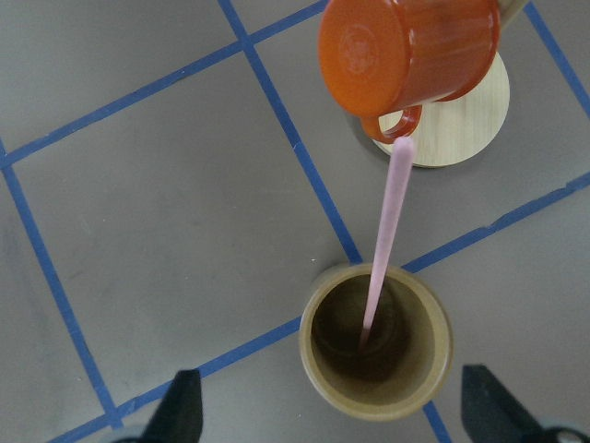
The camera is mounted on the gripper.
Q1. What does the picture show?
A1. A gripper's dark fingertips are near a beige cup with a pink stick in it, with an orange mug on a wooden stand behind, all on a grey surface with blue lines.

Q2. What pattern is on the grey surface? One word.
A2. Grid

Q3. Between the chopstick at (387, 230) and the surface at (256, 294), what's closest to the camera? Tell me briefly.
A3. Closer: the chopstick at (387, 230)

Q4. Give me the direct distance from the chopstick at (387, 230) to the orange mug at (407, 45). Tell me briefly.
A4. Roughly 0.085 m.

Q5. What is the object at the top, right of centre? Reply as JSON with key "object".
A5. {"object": "mug"}

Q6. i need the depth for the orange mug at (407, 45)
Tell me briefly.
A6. It's about 0.196 m away.

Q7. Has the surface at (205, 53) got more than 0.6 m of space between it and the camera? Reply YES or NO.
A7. NO

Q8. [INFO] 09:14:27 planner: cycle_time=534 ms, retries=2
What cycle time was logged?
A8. 534 ms

